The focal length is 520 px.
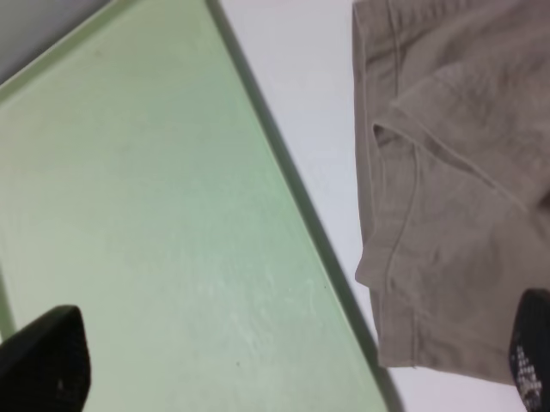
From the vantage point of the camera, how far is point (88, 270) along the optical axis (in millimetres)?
404

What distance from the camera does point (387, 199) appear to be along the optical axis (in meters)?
0.324

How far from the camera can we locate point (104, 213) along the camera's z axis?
40.5 centimetres

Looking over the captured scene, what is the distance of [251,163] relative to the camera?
0.360m

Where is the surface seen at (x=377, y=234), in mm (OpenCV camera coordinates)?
(64, 19, 325)

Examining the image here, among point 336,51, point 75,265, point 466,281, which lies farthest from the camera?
point 75,265

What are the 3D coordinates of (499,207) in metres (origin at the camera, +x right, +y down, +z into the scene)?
(0.123, 0.002, 0.287)

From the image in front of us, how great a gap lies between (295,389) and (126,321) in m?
0.137

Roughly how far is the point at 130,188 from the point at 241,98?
0.111 metres

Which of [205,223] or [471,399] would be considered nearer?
[471,399]

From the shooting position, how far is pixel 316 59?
0.352 metres

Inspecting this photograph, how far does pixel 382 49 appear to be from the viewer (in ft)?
1.074

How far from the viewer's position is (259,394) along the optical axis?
342 millimetres

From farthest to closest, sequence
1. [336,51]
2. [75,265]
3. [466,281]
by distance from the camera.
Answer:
[75,265] → [336,51] → [466,281]

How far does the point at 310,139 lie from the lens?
13.74 inches

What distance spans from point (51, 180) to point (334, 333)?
0.261 m

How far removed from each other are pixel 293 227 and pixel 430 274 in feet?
0.304

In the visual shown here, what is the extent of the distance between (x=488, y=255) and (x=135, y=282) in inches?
9.56

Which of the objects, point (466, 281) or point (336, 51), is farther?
point (336, 51)

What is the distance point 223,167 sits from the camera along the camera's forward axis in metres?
0.369

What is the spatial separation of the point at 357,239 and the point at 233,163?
0.103m

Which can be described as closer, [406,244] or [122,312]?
[406,244]

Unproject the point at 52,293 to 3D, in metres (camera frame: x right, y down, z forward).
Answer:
(-0.174, 0.071, 0.416)
